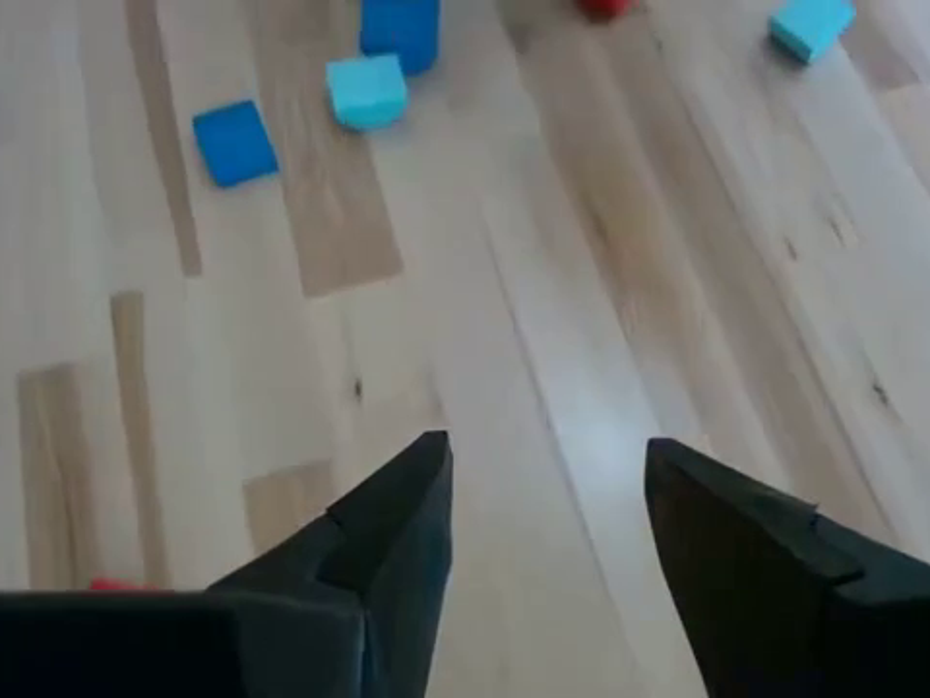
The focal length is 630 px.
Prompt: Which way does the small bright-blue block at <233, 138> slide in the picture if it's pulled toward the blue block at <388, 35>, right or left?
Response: Right.

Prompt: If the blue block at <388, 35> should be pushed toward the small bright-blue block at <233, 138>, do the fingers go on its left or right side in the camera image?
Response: Right.

